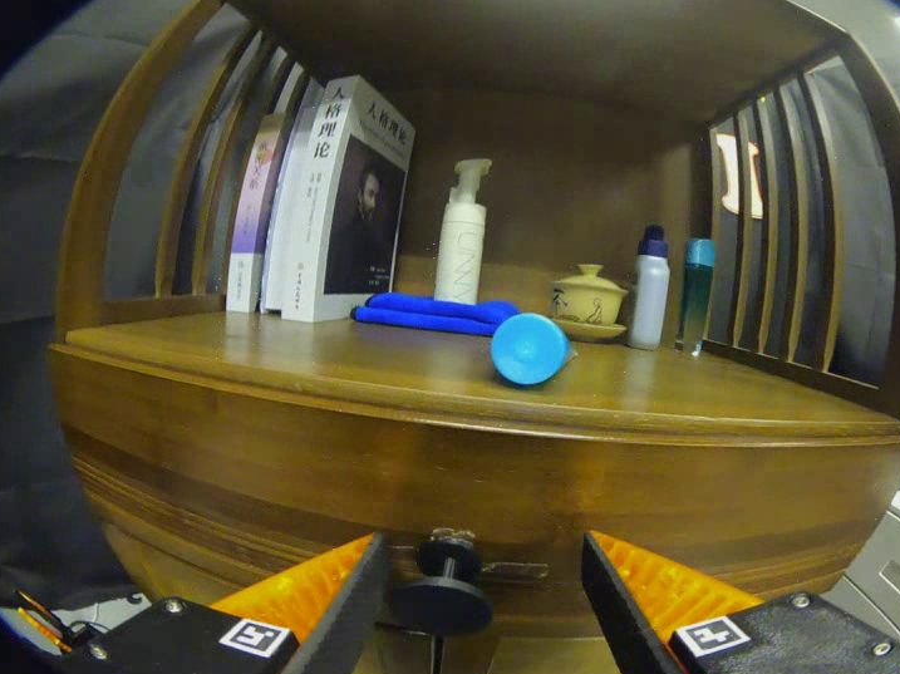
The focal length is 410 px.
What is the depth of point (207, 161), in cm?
26.1
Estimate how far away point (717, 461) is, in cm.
14.2
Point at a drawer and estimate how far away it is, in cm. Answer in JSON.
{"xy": [473, 502], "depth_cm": 14.8}
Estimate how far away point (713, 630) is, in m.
0.062
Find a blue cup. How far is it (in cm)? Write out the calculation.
Position in the image: (530, 348)
Edges: (494, 366), (563, 332)
Apparent size = sqrt((563 - 494)^2 + (366 - 332)^2) = 77 px
True size ≈ 3.3 cm
Depth = focal length * true size / apparent size = 410 * 3.3 / 77 = 17.6 cm
